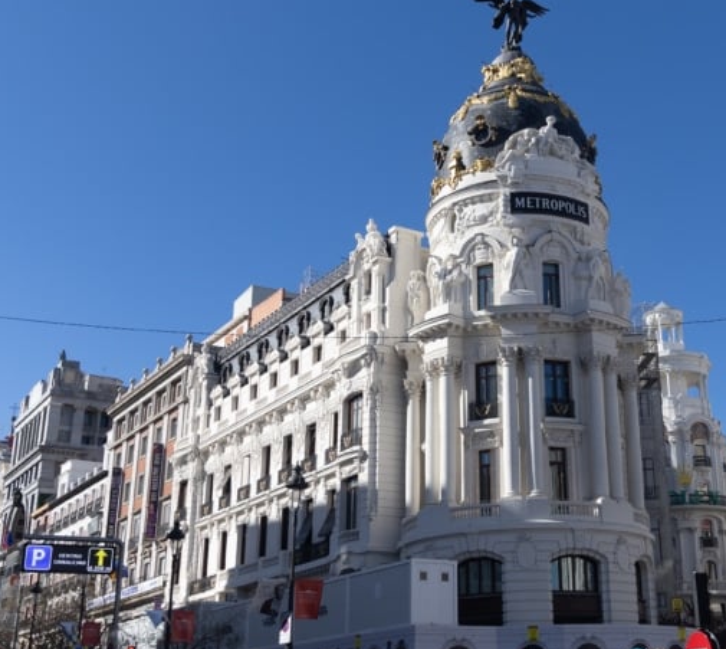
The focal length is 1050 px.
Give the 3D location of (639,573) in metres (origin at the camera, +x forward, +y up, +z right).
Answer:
(45.21, -10.86, 12.03)

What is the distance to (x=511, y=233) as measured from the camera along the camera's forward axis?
47.4m

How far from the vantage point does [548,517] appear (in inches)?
1694

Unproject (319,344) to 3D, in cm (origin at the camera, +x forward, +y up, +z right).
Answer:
(5637, -107, -228)

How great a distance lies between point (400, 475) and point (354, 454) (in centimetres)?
241

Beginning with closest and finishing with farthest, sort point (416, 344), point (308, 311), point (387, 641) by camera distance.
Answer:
point (387, 641) < point (416, 344) < point (308, 311)

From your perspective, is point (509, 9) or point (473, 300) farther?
point (509, 9)

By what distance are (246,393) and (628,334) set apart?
24.9 meters

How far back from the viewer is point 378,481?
4861 cm

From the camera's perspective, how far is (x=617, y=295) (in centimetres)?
4955

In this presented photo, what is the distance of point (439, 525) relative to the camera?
146 feet

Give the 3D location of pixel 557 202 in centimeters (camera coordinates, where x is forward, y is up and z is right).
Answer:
(4830, 567, 900)

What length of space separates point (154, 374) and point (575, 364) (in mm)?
39144

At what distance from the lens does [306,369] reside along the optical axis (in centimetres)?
5708

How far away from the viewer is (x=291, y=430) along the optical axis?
187 ft

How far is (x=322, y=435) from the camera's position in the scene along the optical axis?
54.1 m

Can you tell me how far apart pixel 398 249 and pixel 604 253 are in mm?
10260

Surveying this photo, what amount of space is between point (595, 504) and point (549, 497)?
196 centimetres

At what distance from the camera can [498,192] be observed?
4867 cm

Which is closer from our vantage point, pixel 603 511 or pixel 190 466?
pixel 603 511

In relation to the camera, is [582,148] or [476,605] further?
[582,148]

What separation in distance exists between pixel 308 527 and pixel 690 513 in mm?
34853

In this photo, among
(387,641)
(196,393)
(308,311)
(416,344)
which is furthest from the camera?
(196,393)
